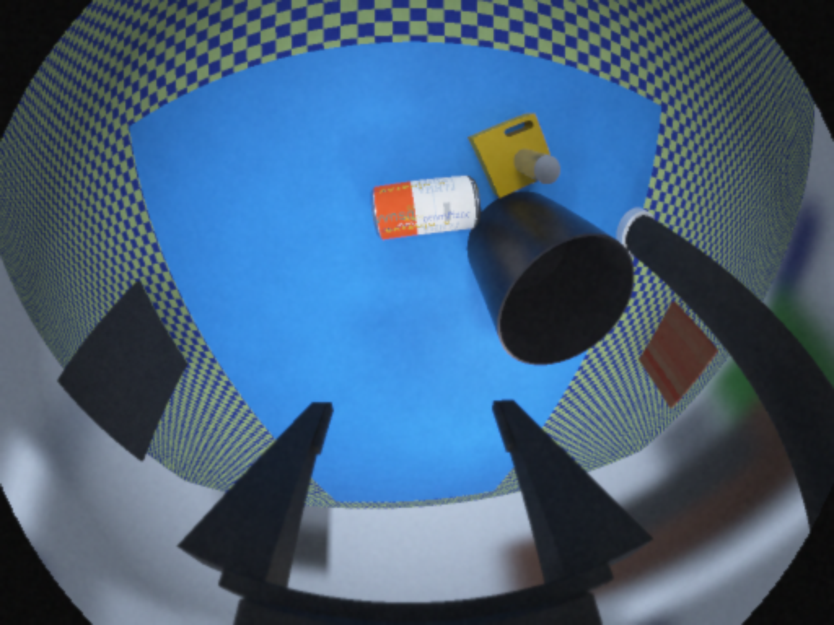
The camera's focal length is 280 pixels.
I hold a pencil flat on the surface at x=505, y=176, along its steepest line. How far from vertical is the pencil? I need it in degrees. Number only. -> 90
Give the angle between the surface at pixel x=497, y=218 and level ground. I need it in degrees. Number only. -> 88
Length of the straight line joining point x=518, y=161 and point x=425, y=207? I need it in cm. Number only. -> 12.6
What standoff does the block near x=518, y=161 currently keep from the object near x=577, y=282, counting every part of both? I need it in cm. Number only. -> 0.9
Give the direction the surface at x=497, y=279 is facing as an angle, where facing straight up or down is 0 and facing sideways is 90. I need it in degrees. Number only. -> 88
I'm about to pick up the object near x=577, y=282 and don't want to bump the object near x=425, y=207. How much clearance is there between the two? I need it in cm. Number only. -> 1.1
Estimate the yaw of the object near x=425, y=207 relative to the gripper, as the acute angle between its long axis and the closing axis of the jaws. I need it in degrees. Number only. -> 7
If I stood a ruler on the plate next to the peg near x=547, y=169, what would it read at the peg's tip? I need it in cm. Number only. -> 5.8
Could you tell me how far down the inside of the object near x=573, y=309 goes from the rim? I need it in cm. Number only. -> 15.6
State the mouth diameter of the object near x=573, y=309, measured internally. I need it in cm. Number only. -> 17.3
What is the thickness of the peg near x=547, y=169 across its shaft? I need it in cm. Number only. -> 3.3
